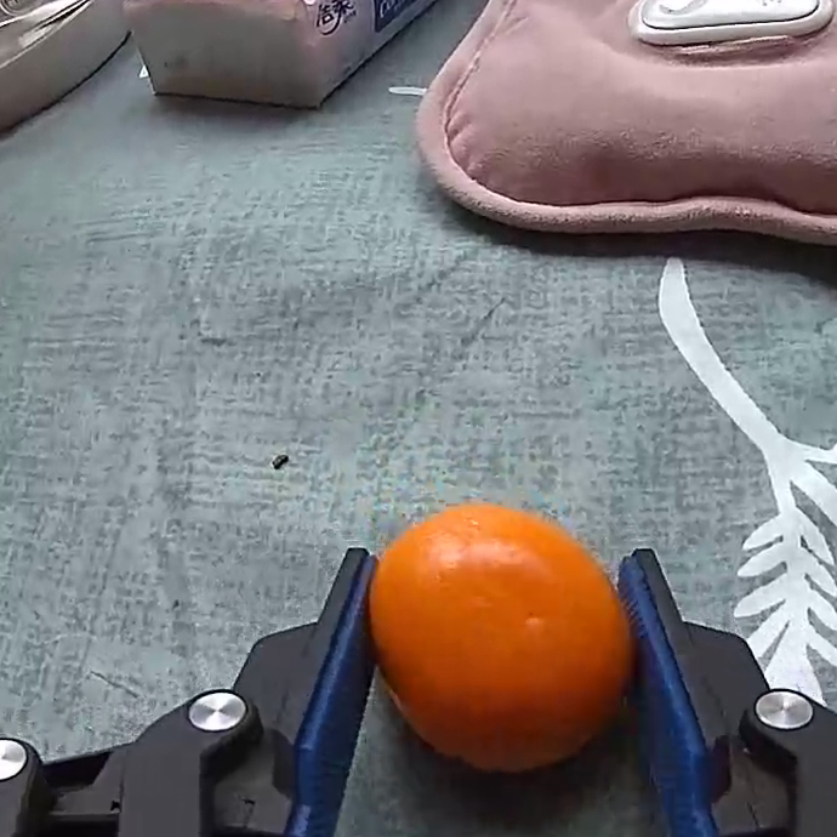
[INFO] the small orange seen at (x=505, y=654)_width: 3.5 centimetres.
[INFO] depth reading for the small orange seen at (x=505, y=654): 9.4 centimetres.
